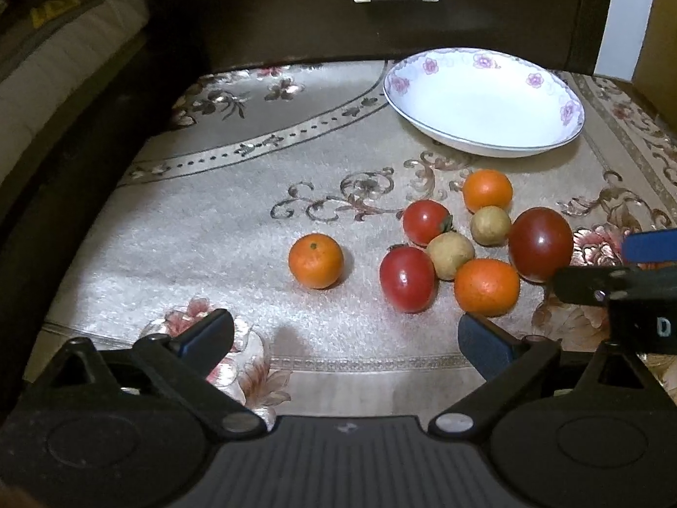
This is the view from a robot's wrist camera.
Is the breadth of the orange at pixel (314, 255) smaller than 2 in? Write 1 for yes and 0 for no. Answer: 1
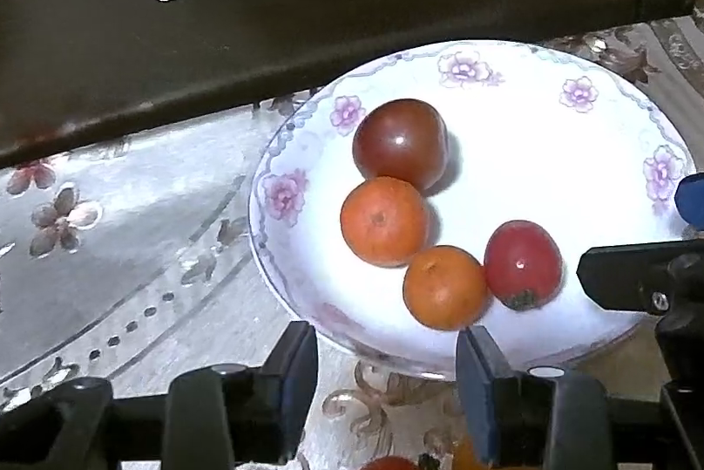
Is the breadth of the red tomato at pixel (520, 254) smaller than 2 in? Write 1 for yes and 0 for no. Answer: 1
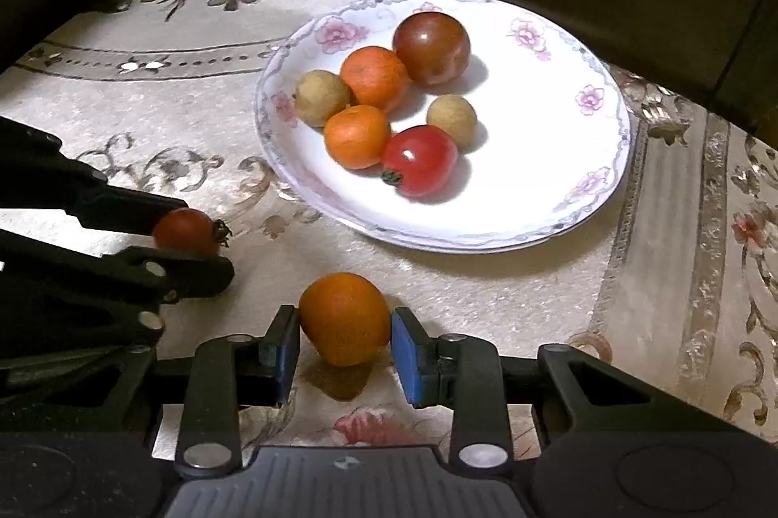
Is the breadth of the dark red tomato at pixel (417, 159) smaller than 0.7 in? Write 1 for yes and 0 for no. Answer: 0
